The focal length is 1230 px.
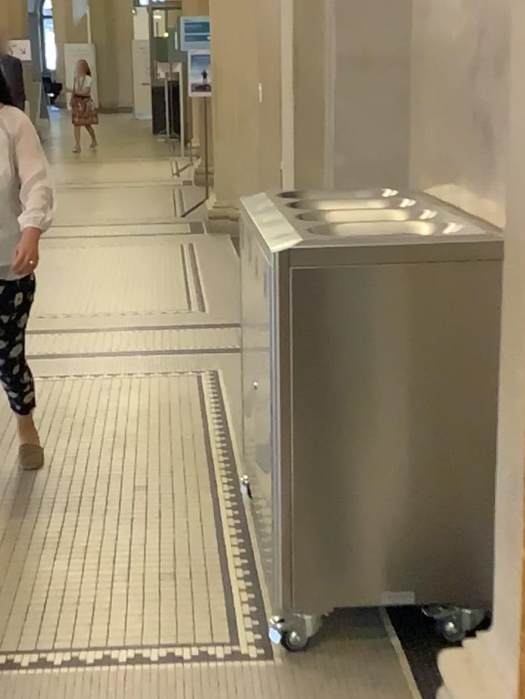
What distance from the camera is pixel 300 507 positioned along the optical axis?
9.36 feet

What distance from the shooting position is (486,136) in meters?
3.00

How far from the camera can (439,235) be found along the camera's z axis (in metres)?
2.85

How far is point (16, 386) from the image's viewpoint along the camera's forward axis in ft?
12.9

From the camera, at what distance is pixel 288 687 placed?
2.88 metres

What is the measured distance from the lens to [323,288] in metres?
2.81

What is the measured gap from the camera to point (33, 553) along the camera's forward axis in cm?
366

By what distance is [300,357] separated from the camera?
279 centimetres

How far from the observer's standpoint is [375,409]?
2.87 m
